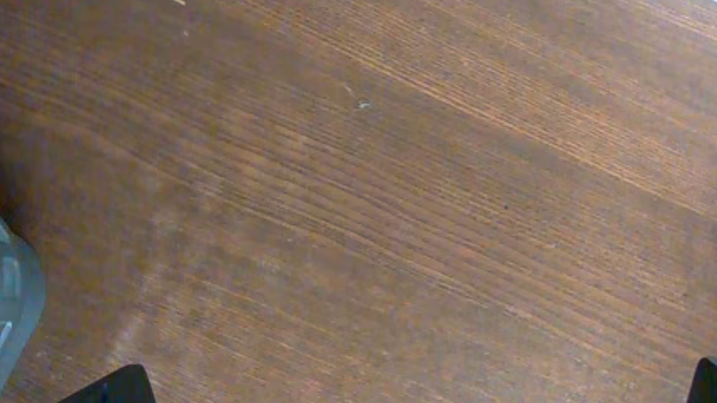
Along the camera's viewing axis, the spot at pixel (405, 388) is 0.294 meters out.
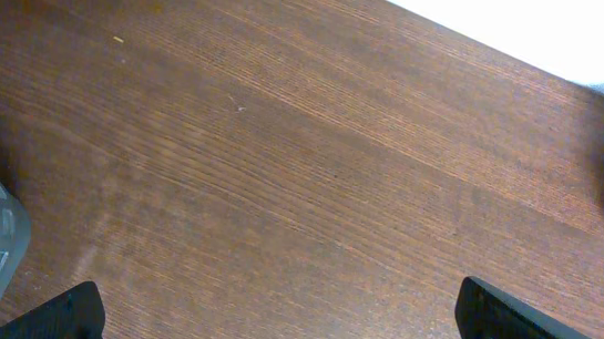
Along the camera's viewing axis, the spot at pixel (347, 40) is 0.356 meters out.
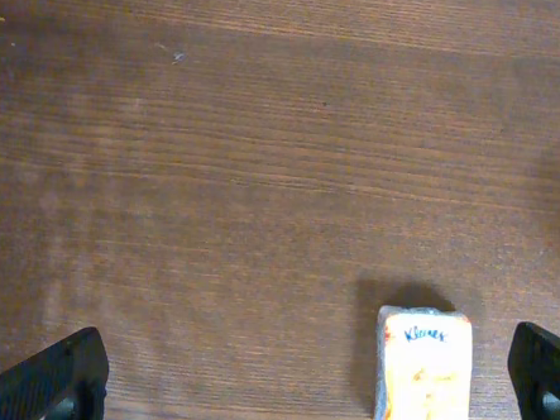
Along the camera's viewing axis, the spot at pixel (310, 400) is 0.260 meters out.
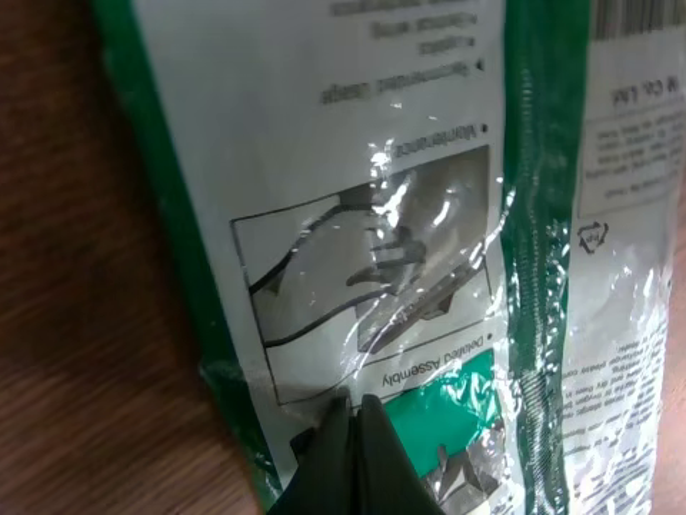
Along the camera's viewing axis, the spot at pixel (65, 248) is 0.069 meters out.
